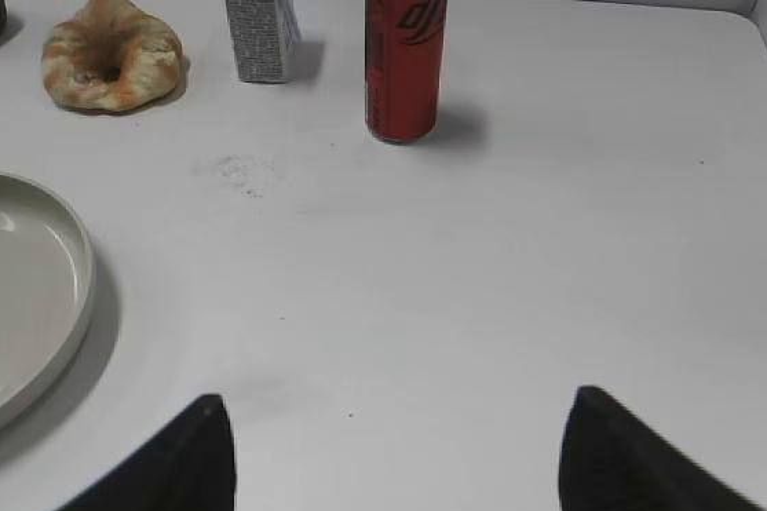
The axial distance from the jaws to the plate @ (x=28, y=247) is 12.4 inches.
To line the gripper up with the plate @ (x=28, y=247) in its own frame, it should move 9.1 inches to the left and 2.8 inches down.
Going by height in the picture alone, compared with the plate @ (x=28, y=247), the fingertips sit lower.
